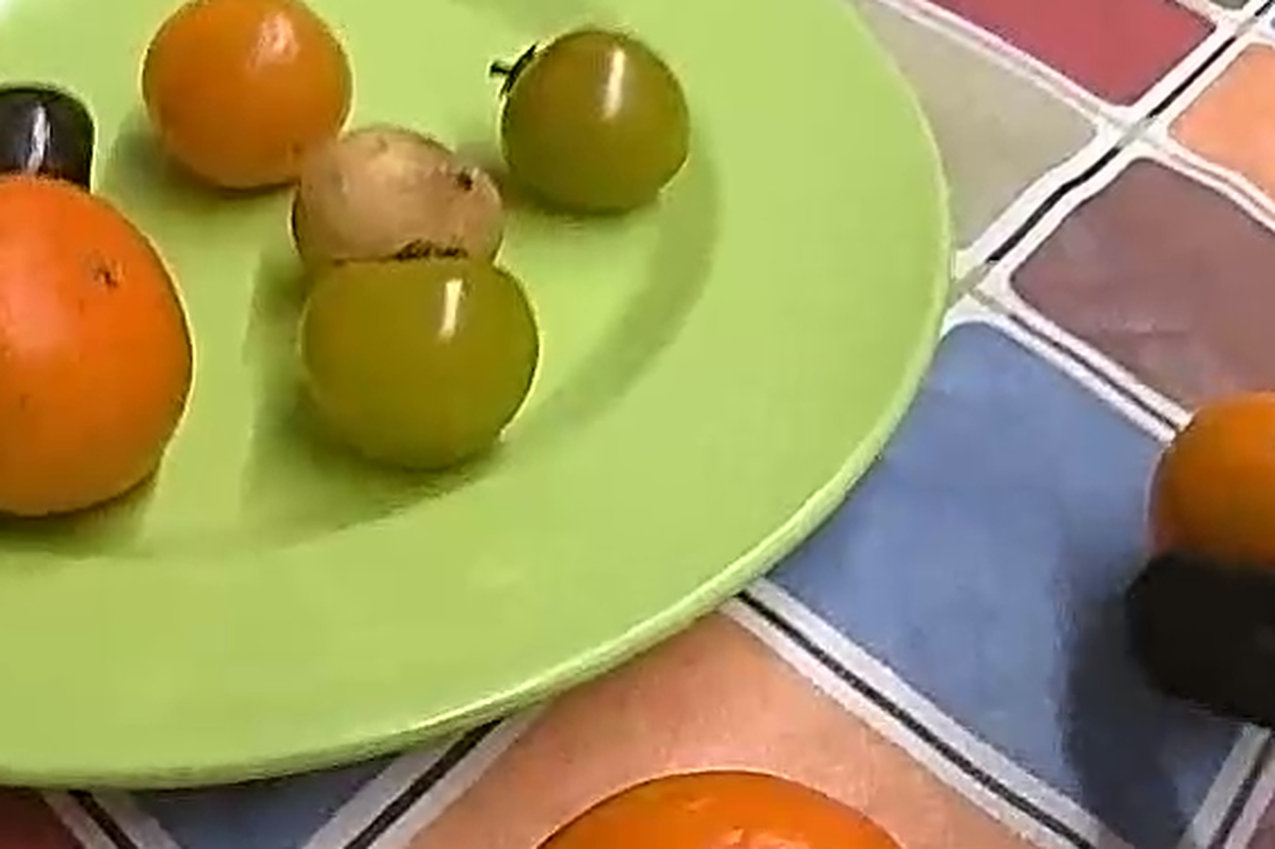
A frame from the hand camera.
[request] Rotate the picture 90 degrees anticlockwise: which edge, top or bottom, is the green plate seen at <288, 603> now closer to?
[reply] bottom
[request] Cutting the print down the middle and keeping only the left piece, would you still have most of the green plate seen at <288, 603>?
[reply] yes
